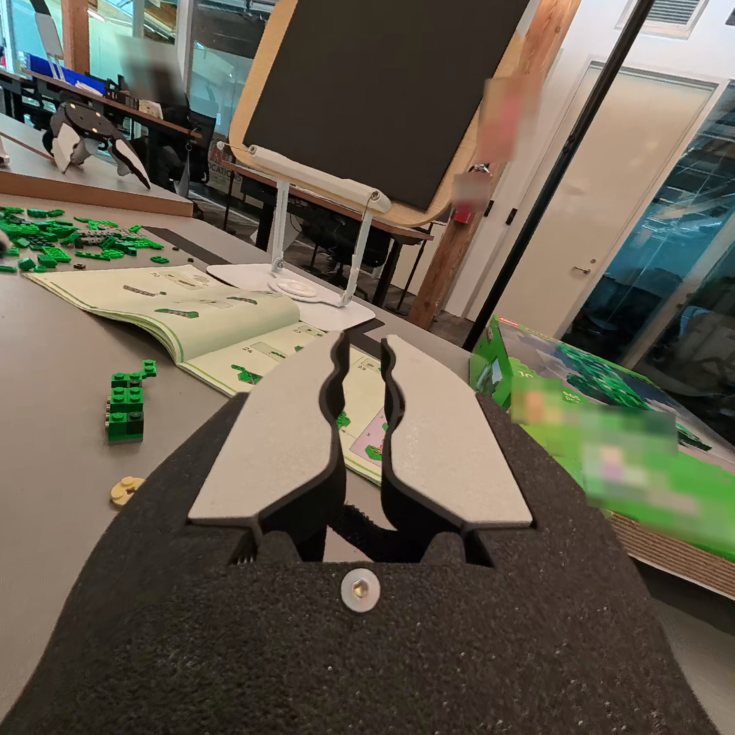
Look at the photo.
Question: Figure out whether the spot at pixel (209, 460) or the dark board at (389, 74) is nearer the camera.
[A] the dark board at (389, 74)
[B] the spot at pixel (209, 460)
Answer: [B]

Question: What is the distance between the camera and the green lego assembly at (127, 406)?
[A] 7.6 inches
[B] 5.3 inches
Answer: [A]

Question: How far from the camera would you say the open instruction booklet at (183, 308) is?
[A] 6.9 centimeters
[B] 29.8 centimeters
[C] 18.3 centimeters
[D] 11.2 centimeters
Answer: [B]

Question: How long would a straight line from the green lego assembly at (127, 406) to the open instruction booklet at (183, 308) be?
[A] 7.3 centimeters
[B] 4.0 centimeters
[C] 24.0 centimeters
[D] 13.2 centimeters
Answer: [D]

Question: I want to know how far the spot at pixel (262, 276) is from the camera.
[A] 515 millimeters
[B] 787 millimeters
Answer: [A]

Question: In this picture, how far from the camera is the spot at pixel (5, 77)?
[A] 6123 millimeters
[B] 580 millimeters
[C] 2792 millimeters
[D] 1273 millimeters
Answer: [C]

